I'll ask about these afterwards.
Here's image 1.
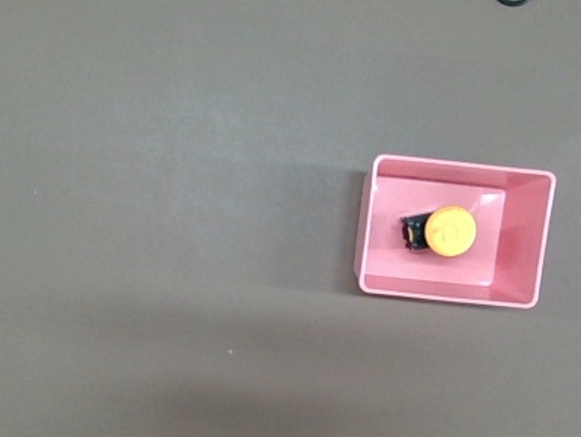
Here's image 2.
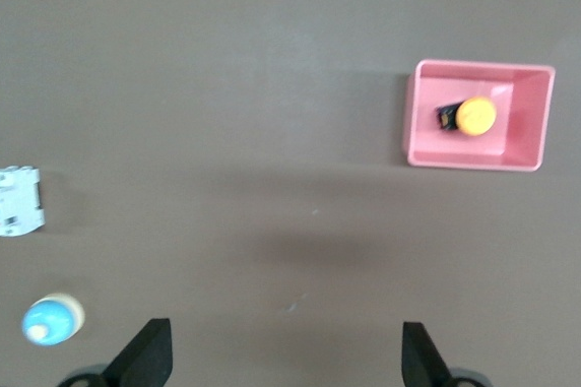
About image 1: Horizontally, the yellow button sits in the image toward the right.
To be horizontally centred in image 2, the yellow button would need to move left.
